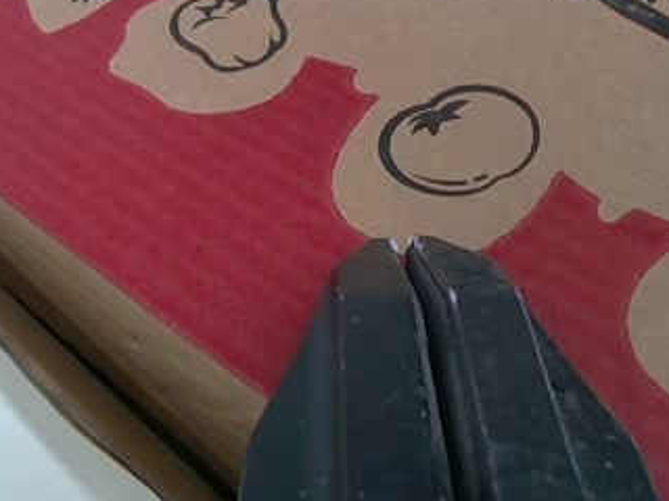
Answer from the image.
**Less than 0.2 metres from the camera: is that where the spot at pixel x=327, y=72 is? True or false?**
true

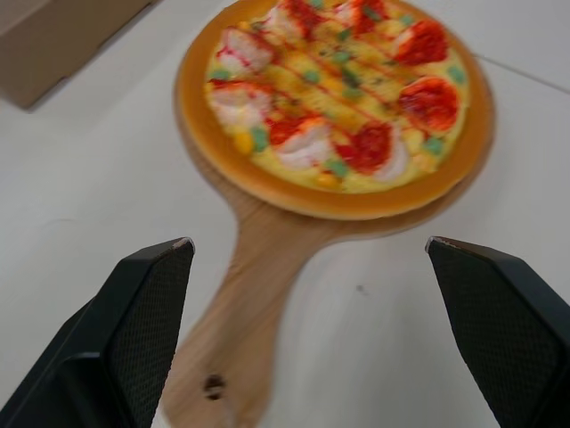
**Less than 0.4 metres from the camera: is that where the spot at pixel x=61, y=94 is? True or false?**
true

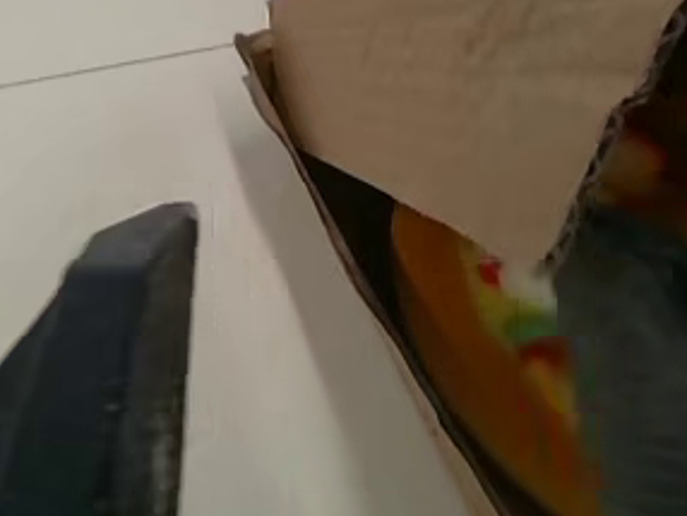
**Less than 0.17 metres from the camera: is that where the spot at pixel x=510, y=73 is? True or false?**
true

